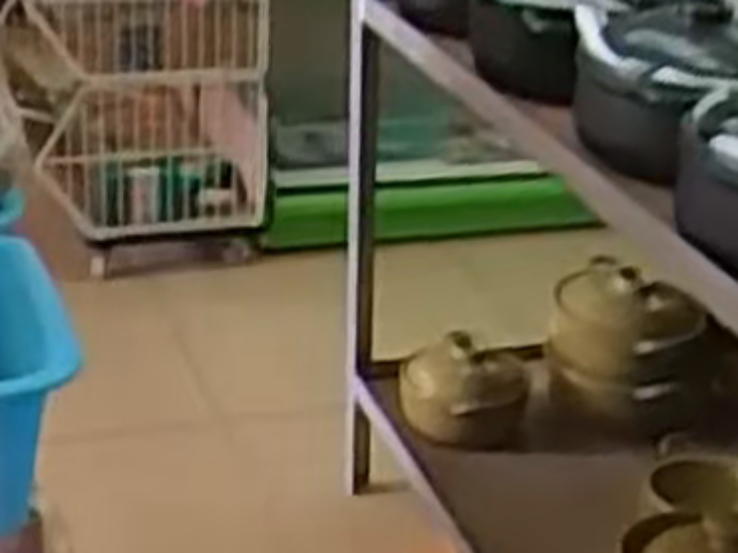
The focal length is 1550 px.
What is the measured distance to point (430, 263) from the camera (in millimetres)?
2705

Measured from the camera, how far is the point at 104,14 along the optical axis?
2.594 meters

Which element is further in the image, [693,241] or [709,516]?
[709,516]

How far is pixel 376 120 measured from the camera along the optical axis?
2.717 meters

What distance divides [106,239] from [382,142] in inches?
20.41

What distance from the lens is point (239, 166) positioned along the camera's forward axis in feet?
9.466

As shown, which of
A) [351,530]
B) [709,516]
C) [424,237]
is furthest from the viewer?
[424,237]

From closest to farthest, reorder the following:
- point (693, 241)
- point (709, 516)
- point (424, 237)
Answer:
point (693, 241) < point (709, 516) < point (424, 237)

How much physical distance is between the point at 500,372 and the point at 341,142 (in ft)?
3.080

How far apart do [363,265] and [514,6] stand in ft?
4.299

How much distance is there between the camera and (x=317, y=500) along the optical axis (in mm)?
2214

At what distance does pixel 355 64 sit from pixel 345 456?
71.3 centimetres

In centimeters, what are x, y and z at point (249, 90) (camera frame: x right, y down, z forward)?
(-20.0, -31.2, 262.5)

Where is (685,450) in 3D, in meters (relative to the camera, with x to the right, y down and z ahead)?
(0.385, 0.212, 1.882)

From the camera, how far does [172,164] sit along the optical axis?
2700 millimetres

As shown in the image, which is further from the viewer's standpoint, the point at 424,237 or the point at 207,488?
the point at 424,237

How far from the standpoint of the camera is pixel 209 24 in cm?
257.5

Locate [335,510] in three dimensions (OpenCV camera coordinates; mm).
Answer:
(-47, 324, 2140)

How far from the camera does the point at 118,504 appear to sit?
6.870 ft

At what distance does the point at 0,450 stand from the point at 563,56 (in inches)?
34.13

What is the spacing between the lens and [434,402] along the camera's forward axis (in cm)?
192.4

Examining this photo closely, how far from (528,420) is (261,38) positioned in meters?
0.845
